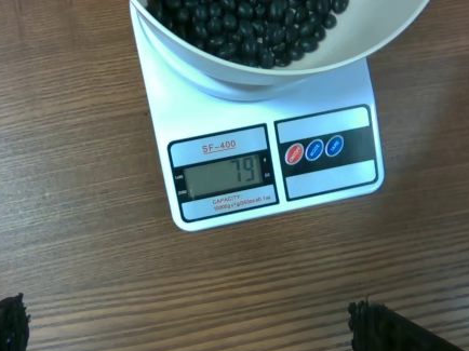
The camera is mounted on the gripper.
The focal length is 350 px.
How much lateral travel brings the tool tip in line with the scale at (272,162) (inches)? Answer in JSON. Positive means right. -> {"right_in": 2.0}
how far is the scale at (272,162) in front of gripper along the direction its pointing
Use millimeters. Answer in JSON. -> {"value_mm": 153}
